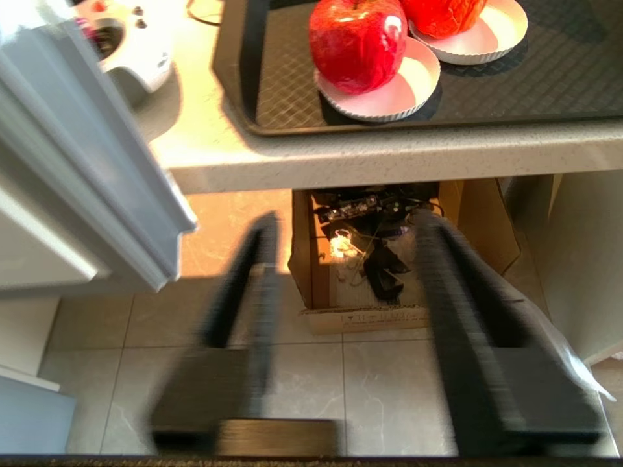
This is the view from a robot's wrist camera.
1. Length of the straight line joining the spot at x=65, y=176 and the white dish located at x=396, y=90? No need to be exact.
Approximately 26 centimeters
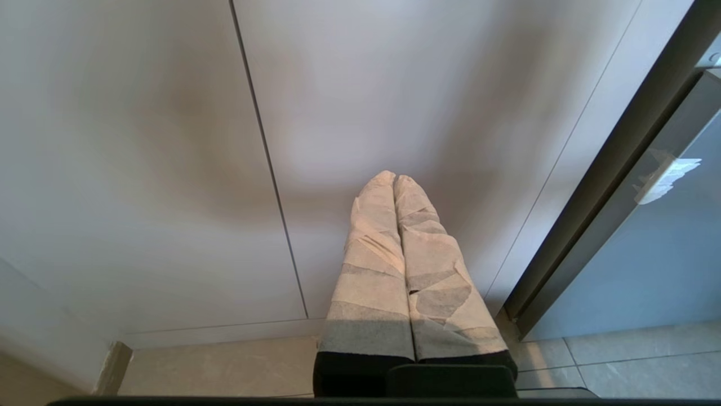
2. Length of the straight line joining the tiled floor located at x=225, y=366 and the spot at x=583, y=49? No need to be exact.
Approximately 103 centimeters
